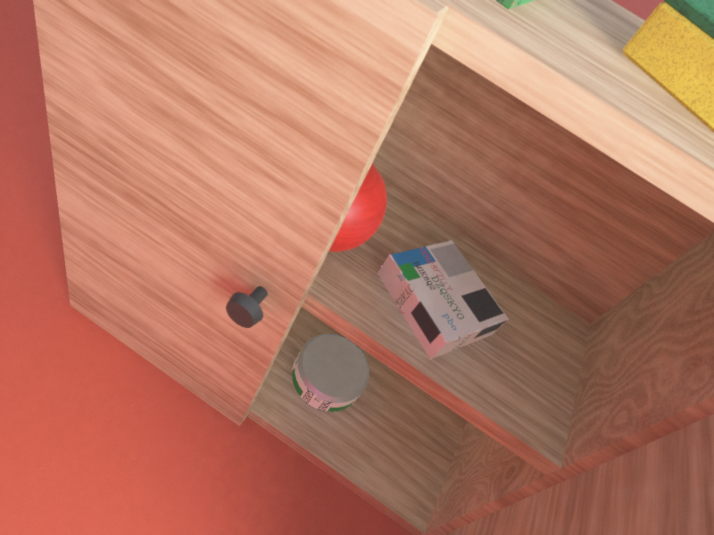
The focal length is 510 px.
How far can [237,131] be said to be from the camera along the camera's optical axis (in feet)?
0.967

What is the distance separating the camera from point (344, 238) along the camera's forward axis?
0.373 meters

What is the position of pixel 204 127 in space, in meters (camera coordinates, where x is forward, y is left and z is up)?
(0.305, 0.092, 0.084)

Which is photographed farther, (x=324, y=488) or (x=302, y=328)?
(x=302, y=328)

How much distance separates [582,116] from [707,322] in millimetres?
184

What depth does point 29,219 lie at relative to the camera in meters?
0.605

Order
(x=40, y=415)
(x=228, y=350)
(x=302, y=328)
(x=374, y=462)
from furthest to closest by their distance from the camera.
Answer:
(x=302, y=328) → (x=374, y=462) → (x=40, y=415) → (x=228, y=350)

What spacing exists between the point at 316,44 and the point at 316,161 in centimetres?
6.3

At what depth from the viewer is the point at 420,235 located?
466mm

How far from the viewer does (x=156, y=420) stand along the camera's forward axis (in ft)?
1.702

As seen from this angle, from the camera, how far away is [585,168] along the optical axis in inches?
15.40

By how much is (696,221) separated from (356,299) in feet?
0.855

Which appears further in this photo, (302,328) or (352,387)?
(302,328)

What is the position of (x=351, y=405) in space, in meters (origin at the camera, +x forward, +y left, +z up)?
(0.587, 0.007, -0.160)

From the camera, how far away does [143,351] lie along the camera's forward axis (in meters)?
0.541

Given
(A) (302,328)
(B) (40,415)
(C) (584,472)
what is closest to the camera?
(C) (584,472)

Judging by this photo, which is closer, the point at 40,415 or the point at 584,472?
the point at 584,472

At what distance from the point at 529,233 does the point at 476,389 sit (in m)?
0.152

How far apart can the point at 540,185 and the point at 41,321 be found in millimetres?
517

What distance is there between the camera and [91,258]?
0.469 meters

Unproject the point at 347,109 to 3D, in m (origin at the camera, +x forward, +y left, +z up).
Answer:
(0.253, 0.005, 0.079)

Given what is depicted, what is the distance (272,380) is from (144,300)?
0.566 ft

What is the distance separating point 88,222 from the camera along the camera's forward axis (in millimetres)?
433
